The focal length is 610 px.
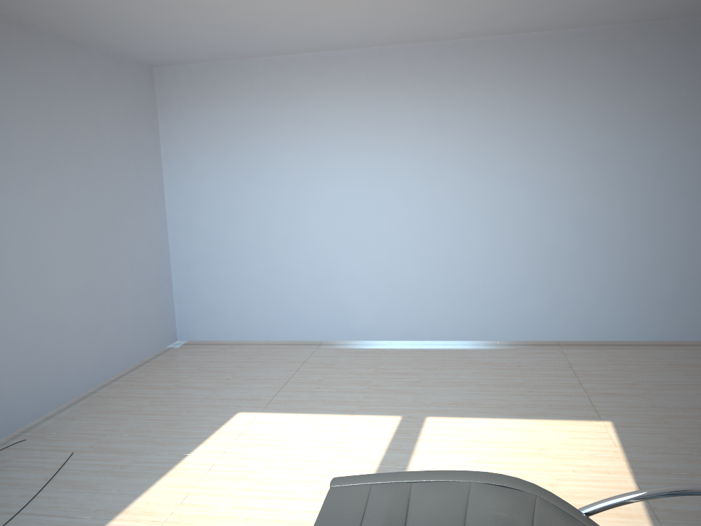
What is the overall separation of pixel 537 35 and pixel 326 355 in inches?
141

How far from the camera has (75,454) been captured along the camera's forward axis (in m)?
3.91

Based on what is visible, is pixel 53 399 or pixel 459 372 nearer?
pixel 53 399

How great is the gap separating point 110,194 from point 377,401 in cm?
301

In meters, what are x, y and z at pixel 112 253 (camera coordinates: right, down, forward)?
(-2.14, -0.09, 5.46)

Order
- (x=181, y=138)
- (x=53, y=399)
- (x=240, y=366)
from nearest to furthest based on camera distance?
(x=53, y=399)
(x=240, y=366)
(x=181, y=138)

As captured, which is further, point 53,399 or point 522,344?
point 522,344

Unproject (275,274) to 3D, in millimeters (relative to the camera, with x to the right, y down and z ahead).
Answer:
(-781, 125, 6326)

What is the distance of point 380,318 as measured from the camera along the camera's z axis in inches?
243

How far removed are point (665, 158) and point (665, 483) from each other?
3.34m

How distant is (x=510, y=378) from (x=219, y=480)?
257 cm

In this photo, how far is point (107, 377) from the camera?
17.5ft

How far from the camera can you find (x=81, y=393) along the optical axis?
4981 mm

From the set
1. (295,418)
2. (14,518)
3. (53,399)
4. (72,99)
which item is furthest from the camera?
(72,99)

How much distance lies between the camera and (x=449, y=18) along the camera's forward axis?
16.2 ft

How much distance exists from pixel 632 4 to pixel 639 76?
0.83m

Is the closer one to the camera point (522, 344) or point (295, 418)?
point (295, 418)

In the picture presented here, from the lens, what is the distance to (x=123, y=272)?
563 centimetres

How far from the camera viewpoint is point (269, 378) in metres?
5.29

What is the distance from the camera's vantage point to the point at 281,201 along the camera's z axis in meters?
6.21

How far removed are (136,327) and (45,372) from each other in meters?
1.30

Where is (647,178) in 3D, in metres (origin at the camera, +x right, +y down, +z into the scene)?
(2.72, -0.77, 5.54)

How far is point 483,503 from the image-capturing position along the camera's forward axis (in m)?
1.76
